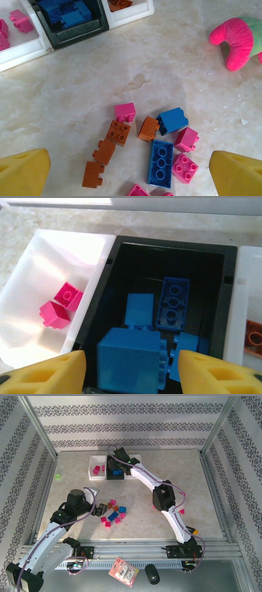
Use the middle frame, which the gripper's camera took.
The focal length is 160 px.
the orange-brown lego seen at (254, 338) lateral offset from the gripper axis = Right 4.9 inches
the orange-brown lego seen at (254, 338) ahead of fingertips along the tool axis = 2.3 inches
